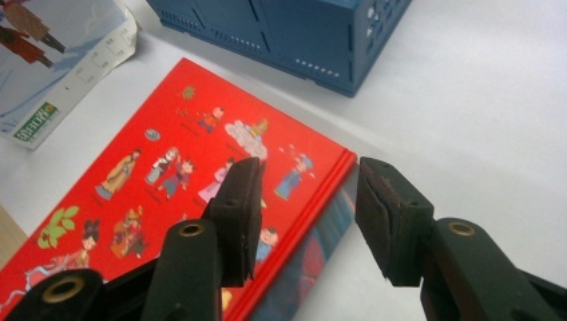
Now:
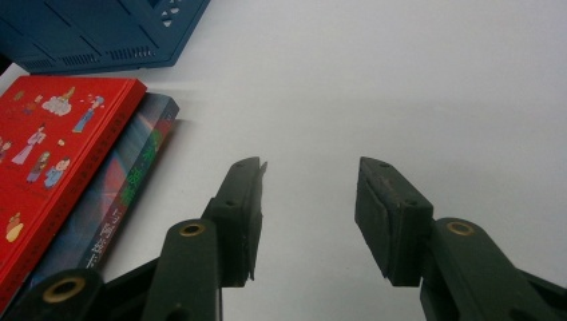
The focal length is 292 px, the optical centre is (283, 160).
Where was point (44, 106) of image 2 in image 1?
[228, 130]
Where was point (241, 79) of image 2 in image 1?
[444, 163]
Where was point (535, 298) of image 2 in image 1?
on the gripper
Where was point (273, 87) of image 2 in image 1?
[484, 195]
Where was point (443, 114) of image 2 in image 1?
out of view
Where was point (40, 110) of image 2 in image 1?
[224, 133]
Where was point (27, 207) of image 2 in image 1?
hidden
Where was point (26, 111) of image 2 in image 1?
[203, 125]
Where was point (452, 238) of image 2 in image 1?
on the gripper
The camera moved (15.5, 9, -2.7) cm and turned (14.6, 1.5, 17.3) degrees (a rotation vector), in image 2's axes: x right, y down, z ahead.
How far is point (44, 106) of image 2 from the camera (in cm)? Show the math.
Same point in image 1: (228, 130)
Lens distortion: small
With the camera's turn undone = (228, 130) rotated by (-14.6, -1.5, -17.3) degrees = (224, 223)
Shift in x = 224 − 44 = 180 px
Pixels from centre = 224 − 283 = -59 px
Depth = (focal length × move right − pixels from centre × move ahead) / shift = (292 × 15.5 − (-59) × (-2.7)) / 180 = (4526 − 159.3) / 180 = 4366.7 / 180 = 24.3 cm
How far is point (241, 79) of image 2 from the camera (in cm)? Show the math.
Same point in image 1: (444, 163)
Lens distortion: small
With the camera's turn undone = (444, 163) rotated by (-14.6, -1.5, -17.3) degrees = (441, 190)
Shift in x = 441 − 241 = 200 px
Pixels from centre = 441 − 283 = 158 px
Depth = (focal length × move right − pixels from centre × move ahead) / shift = (292 × 15.5 − 158 × (-2.7)) / 200 = (4526 − (-426.6)) / 200 = 4952.6 / 200 = 24.8 cm
